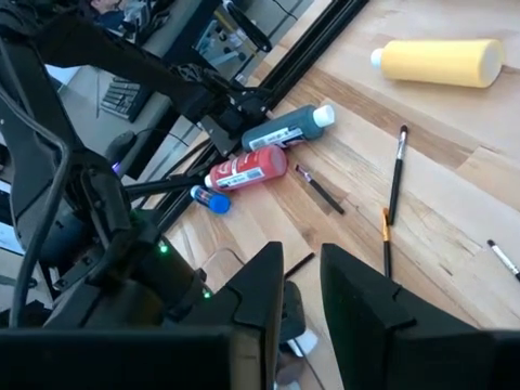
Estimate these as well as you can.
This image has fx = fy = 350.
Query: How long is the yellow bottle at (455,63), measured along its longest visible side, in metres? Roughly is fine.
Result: 0.16
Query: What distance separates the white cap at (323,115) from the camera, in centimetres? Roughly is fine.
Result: 51
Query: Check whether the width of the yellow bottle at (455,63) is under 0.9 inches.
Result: nope
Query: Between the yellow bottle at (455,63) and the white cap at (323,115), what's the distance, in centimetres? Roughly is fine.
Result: 18
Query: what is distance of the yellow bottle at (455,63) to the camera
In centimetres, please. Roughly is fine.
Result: 39
